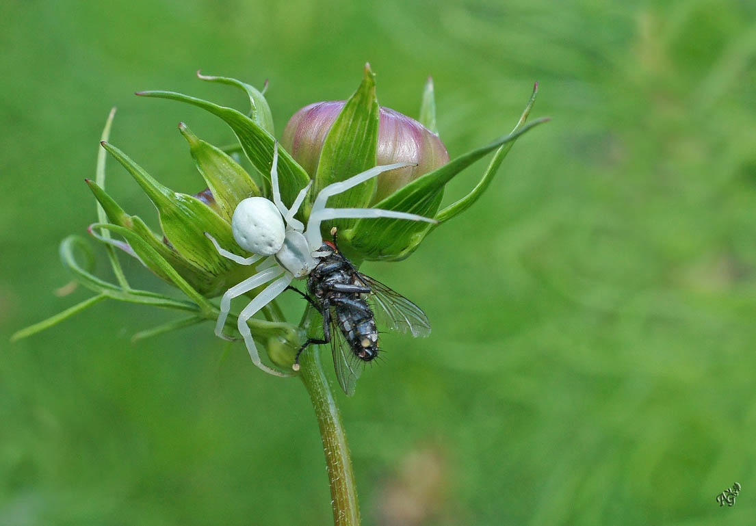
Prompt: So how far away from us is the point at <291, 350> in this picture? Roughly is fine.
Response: Estimated at 8 cm.

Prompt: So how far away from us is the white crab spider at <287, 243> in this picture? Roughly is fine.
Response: Estimated at 9 cm.

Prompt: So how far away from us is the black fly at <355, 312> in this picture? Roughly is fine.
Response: Estimated at 10 cm.

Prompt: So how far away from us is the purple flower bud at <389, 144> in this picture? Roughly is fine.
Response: Estimated at 8 cm.

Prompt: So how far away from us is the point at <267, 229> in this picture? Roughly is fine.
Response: Estimated at 8 cm.

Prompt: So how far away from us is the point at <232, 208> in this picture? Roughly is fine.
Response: Estimated at 8 cm.

